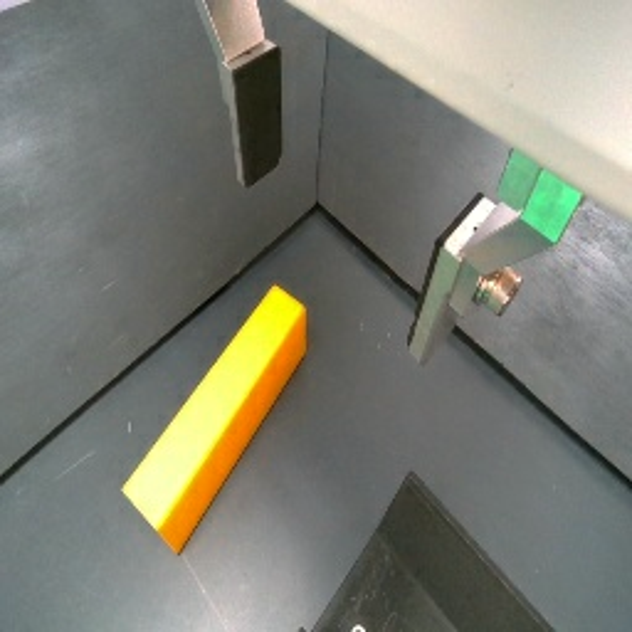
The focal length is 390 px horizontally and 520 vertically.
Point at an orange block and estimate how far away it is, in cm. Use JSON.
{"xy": [183, 472], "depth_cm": 23.6}
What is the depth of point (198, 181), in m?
0.342
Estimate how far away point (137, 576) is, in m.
0.253
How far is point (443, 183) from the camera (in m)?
0.342
